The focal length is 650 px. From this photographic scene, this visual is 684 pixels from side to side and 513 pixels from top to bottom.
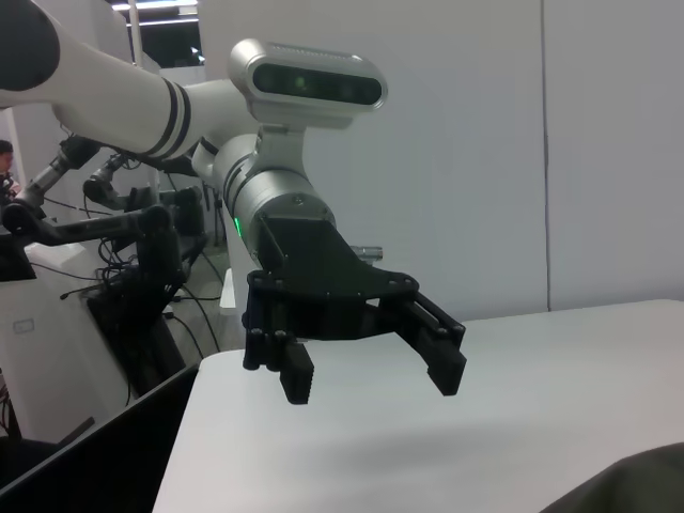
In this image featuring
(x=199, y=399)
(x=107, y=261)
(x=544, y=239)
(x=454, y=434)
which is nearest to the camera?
(x=454, y=434)

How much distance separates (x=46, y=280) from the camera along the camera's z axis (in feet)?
5.11

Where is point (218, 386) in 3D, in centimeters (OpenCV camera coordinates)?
(-13.3, 13.1, 66.4)

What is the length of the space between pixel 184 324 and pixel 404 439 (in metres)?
1.36

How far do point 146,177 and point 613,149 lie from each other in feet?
3.90

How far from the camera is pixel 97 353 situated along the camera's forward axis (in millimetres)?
1603

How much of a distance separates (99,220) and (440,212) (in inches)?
34.68

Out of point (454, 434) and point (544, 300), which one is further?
point (544, 300)

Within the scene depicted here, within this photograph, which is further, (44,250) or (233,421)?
(44,250)

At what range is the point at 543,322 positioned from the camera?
0.77 metres

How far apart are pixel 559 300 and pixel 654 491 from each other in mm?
408

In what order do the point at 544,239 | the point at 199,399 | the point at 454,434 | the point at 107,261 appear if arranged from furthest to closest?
the point at 107,261 > the point at 544,239 > the point at 199,399 > the point at 454,434

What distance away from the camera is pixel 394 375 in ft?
2.13

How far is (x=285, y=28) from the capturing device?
696mm

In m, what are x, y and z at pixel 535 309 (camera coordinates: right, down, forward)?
(0.233, 0.063, 0.807)

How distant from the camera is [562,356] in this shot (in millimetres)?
660

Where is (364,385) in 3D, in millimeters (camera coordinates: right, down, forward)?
(16, 124, 634)

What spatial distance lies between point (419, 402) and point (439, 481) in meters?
0.13

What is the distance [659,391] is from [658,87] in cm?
37.8

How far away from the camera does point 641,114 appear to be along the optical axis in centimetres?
75.9

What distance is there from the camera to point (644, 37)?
0.74 metres

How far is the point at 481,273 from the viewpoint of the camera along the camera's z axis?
79.1 cm
